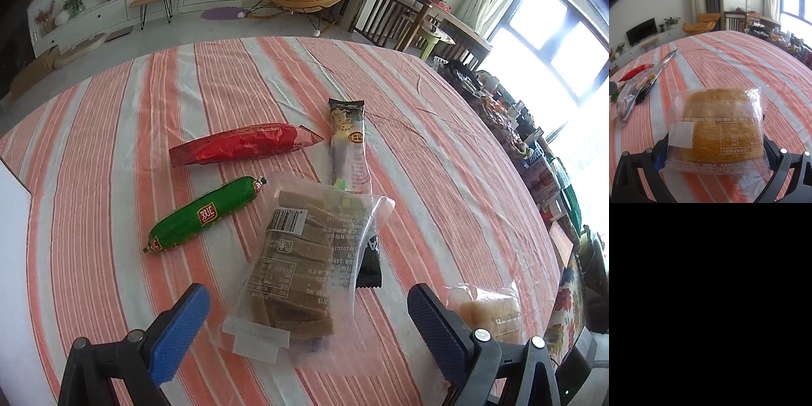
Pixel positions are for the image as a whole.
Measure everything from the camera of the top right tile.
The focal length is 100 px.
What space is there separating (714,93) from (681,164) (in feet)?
0.233

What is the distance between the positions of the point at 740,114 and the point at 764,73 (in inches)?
6.37

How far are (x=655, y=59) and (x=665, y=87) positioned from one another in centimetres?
21.0

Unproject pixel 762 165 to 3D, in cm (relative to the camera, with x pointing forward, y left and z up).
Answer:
(6.0, -4.4, -5.5)

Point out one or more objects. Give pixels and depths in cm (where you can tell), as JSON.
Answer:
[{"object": "clear plastic wrapper", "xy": [717, 126]}, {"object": "orange-and-white striped tablecloth", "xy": [731, 65], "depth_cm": 20.9}]

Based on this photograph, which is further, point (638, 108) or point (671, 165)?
point (638, 108)

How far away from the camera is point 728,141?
68 millimetres

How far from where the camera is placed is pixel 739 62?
219 millimetres

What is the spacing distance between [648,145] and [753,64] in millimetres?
273

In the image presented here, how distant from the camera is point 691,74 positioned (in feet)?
0.658

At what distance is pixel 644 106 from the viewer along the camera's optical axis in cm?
15.6

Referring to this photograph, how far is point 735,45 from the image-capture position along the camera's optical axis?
302 mm

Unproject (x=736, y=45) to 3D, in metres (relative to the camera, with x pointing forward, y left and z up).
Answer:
(0.300, -0.094, 0.204)

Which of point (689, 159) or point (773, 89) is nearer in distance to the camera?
point (689, 159)

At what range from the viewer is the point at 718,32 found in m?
0.470

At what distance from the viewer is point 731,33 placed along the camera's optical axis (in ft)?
1.451

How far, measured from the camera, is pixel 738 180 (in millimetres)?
76

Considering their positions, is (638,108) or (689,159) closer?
(689,159)
